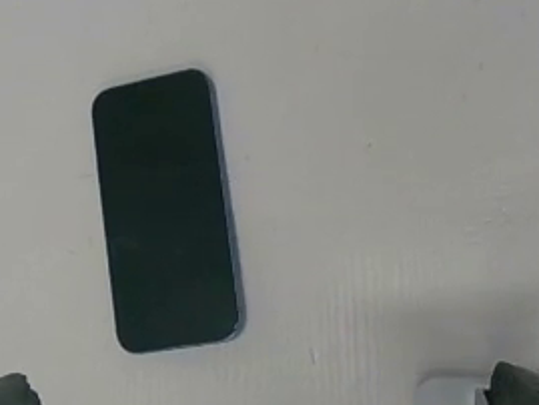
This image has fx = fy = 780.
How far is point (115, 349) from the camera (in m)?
0.432
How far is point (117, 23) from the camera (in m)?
0.437
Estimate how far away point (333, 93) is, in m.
0.401
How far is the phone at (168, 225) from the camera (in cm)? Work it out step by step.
True size ≈ 14.5 cm
Opposite edges: (151, 78), (182, 345)
Apparent size = sqrt((182 - 151)^2 + (345 - 78)^2) = 269 px
Distance = focal length * true size / apparent size = 780 * 14.5 / 269 = 42.0 cm
